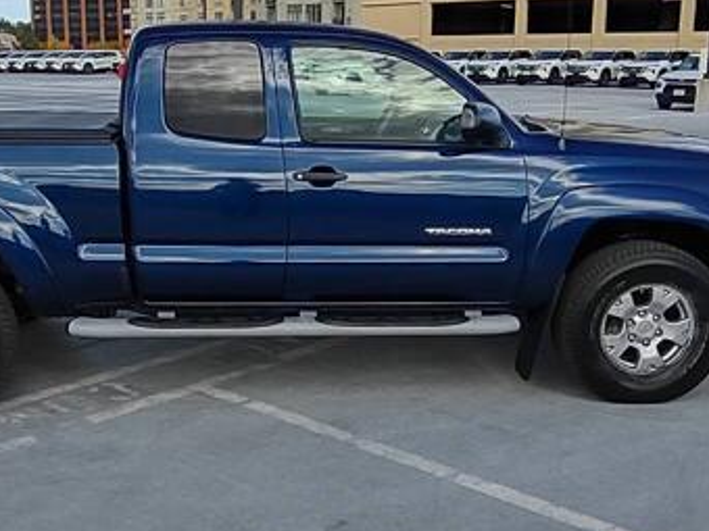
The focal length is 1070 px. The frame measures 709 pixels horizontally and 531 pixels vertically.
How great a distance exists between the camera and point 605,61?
5322cm

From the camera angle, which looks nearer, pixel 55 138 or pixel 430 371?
pixel 55 138

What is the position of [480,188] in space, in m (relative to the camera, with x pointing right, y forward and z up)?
(0.60, 5.25, 0.37)

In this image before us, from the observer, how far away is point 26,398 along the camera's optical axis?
17.8 ft

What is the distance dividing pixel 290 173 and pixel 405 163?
56cm

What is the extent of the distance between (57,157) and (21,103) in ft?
105

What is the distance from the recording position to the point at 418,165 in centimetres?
520

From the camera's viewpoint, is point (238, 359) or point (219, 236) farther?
point (238, 359)

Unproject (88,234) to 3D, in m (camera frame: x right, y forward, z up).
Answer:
(-1.27, 5.00, 0.15)

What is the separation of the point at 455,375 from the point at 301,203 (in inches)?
59.2

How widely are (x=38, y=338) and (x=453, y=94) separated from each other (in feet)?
9.97

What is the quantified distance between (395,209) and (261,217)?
2.12ft

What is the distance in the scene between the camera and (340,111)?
527 cm

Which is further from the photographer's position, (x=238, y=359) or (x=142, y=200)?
(x=238, y=359)

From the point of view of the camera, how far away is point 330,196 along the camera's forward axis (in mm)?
5141

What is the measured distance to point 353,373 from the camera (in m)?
5.98

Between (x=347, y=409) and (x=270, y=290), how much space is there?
2.39ft

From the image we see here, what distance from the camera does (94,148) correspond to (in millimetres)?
4957

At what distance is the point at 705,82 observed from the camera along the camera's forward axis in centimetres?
3241

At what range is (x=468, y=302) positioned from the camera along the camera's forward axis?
5452 mm

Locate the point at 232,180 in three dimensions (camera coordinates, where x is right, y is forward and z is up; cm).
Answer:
(-58, 506, 41)
